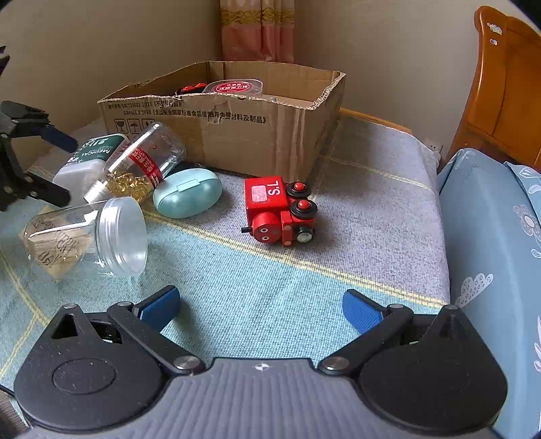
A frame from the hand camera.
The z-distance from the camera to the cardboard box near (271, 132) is 0.190 meters.
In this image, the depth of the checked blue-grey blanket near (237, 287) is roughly 0.159 meters.
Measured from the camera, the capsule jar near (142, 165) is 0.179 meters away.
